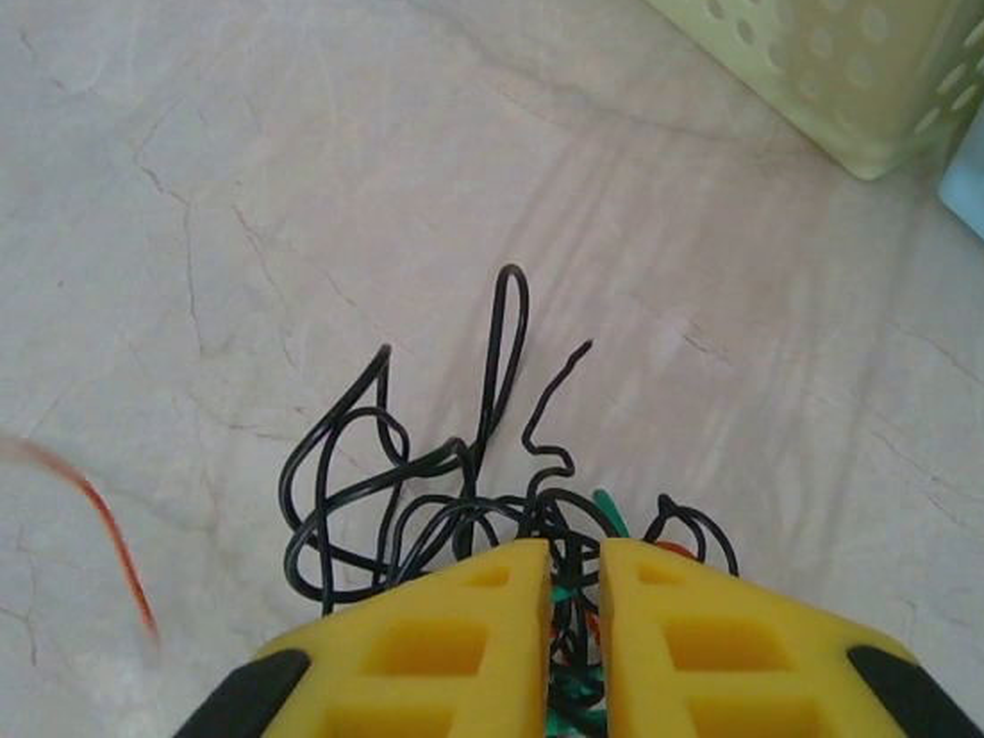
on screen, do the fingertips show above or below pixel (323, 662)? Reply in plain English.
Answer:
The fingertips appear above pixel (323, 662) in the image.
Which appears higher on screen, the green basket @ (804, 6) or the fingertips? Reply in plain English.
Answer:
In the photo, the green basket @ (804, 6) appears higher than the fingertips.
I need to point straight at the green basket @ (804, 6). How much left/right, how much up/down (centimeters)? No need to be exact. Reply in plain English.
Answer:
You'd go 6 cm right and 6 cm up.
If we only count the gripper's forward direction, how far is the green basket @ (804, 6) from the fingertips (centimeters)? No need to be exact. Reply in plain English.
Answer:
About 14 cm, forward only.
